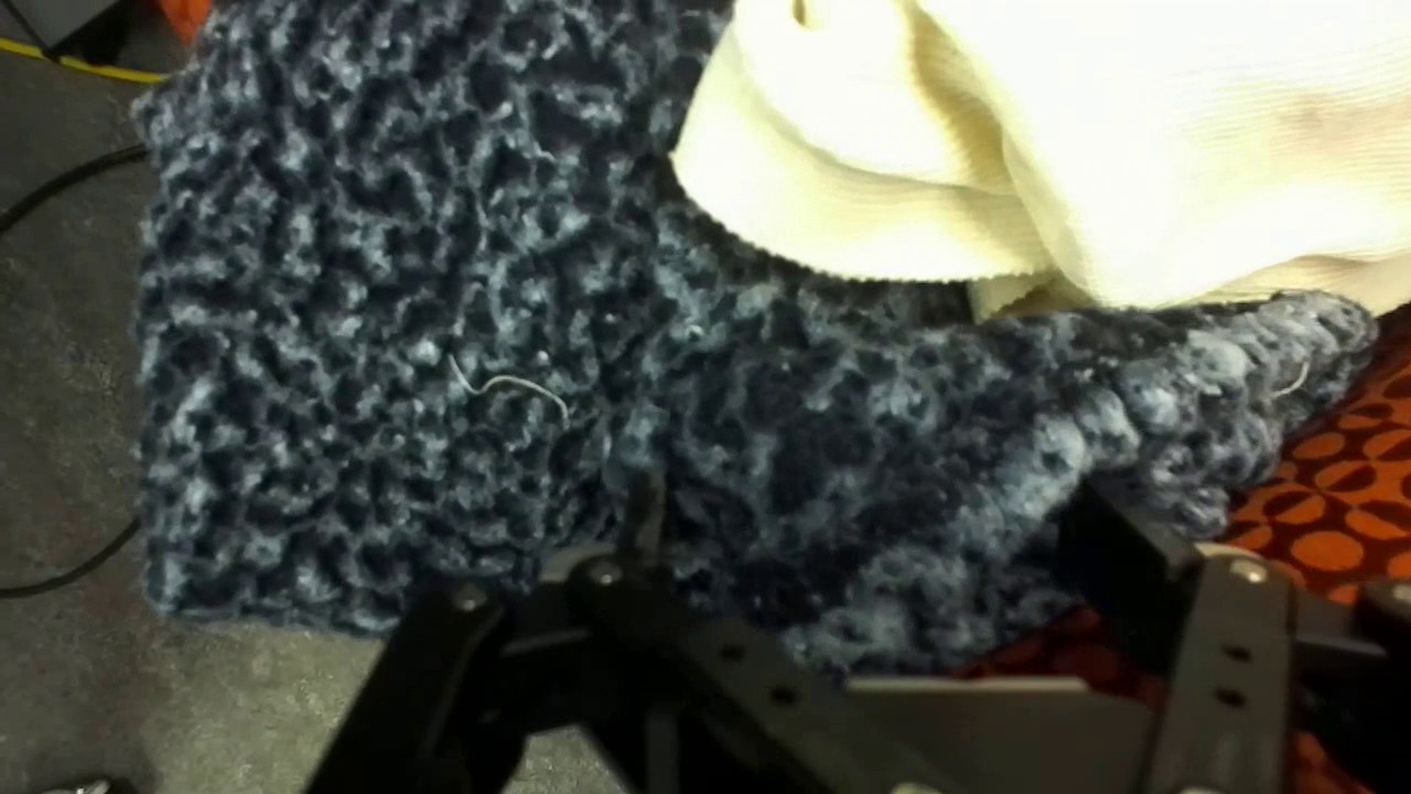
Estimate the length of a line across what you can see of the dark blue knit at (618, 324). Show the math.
Actual size ~ 28.3 cm
Endpoints: (140, 282), (1345, 390)
Size in pixels = sqrt((1345 - 140)**2 + (390 - 282)**2) = 1210 px
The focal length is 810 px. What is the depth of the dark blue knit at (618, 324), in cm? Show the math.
Depth = focal length * actual size / size in pixels = 810 * 28.3 / 1210 = 18.9 cm
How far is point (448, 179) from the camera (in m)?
0.178
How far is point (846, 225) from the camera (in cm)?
16.4
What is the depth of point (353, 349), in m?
0.185
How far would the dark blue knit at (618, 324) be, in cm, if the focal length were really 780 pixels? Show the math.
Depth = focal length * actual size / size in pixels = 780 * 28.3 / 1210 = 18.2 cm
